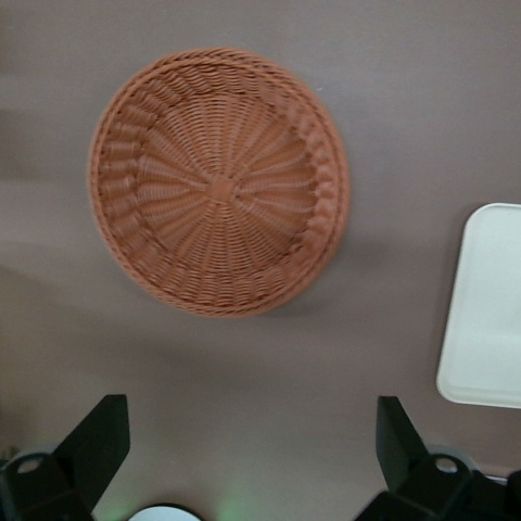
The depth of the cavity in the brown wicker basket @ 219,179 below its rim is 4.6 cm.
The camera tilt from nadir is 17°.
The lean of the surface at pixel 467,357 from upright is 90°.
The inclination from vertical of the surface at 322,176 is 35°.
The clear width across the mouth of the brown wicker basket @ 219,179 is 27.3 cm.
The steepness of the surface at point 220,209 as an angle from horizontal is 2°.
